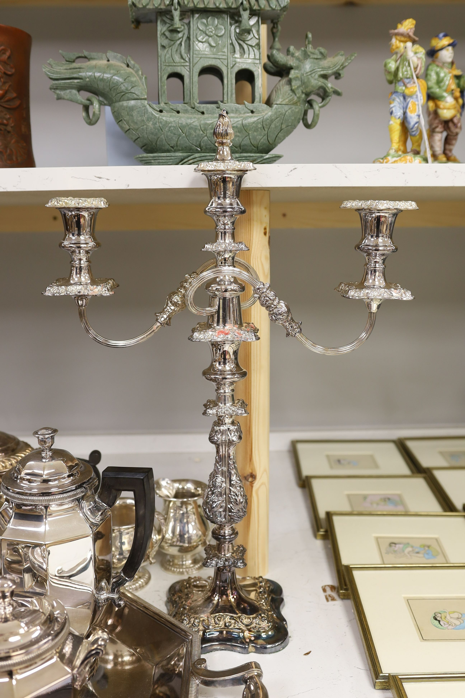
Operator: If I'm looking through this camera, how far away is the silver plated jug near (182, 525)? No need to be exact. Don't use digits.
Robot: one thousand thirty-four millimetres
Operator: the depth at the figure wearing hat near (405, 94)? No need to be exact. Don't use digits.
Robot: one thousand twenty-eight millimetres
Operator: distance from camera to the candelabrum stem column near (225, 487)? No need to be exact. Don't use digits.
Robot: nine hundred five millimetres
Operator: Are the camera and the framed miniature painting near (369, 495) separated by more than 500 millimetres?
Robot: yes
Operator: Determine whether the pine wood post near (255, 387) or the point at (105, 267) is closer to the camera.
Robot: the pine wood post near (255, 387)
